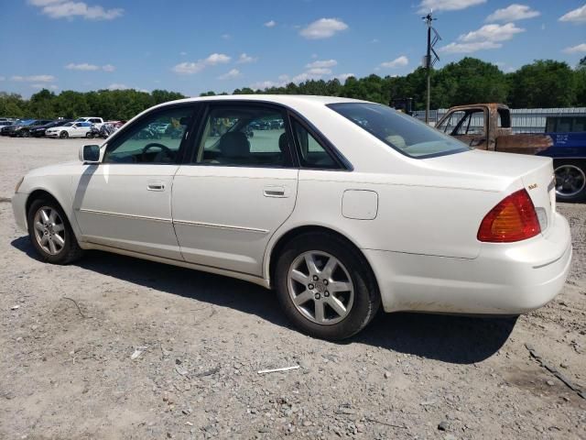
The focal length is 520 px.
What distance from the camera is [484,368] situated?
3.22 meters

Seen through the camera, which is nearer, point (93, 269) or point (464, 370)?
point (464, 370)

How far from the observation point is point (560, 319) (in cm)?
388

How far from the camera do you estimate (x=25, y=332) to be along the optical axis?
12.5 feet

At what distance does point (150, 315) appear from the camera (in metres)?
4.08

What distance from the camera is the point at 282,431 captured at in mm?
2645

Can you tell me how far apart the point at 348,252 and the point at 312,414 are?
1.02 meters

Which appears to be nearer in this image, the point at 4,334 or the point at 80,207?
the point at 4,334

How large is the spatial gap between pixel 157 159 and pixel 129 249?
86 cm

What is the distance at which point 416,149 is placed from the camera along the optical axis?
11.3 ft

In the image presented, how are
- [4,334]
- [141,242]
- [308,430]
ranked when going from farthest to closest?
1. [141,242]
2. [4,334]
3. [308,430]

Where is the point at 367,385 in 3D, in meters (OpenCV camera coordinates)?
(0.44, 0.97, 3.05)

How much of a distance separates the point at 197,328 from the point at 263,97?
5.92 ft

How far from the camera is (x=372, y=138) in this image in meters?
3.35

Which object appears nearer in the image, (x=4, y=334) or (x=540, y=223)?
(x=540, y=223)

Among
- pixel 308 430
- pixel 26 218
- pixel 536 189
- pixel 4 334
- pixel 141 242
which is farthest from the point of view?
pixel 26 218

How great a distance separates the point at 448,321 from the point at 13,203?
4.57 meters

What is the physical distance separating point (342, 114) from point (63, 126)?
4561 cm

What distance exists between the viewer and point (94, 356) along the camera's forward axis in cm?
344

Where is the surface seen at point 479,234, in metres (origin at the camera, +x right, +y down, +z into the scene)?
(1.04, 0.08, 2.91)

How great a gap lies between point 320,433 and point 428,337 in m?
1.34

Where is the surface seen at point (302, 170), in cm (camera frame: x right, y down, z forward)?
(6, -33, 351)

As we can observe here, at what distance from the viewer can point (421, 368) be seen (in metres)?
3.25
